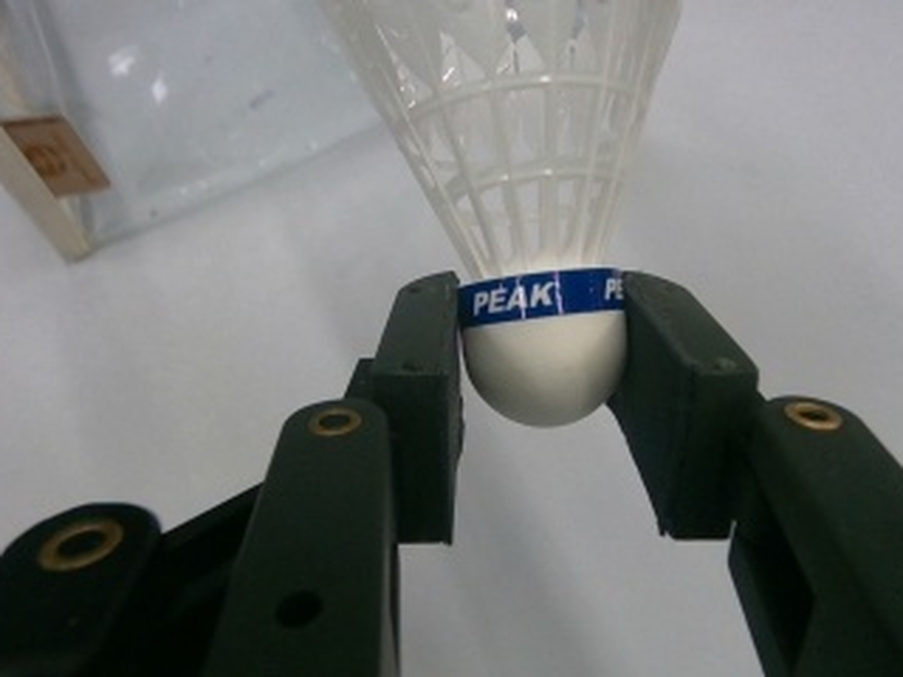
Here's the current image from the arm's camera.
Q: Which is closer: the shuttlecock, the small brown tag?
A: the shuttlecock
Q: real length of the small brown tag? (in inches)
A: 1.1 inches
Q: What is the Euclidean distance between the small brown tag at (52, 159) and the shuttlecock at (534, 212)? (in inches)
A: 7.2 inches
